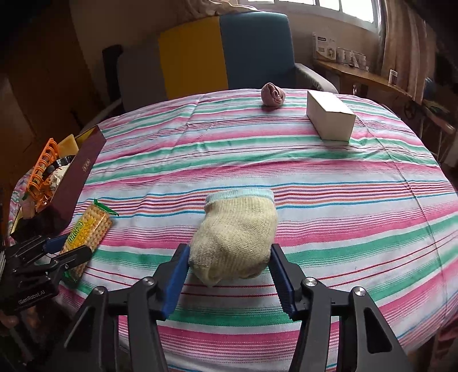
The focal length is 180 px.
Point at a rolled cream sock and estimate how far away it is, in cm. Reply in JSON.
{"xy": [235, 235], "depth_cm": 10.3}
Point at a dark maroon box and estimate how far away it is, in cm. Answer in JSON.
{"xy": [83, 168], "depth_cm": 25.5}
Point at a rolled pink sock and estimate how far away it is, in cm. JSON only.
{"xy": [273, 94], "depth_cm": 29.1}
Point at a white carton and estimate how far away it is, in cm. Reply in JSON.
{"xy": [329, 117], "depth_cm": 19.7}
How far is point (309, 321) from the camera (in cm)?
5.0
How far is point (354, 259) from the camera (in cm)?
11.7
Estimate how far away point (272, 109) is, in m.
0.306
